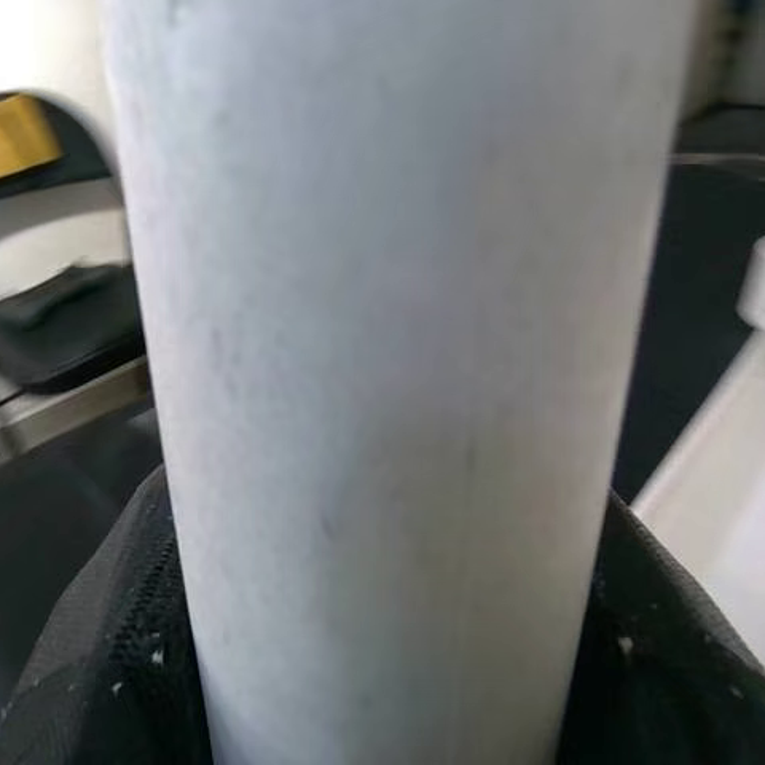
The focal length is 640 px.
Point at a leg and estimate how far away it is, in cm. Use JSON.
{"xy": [396, 353], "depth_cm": 5.3}
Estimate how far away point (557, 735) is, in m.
0.063
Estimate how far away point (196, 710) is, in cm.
6.2
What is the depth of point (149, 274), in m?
0.058
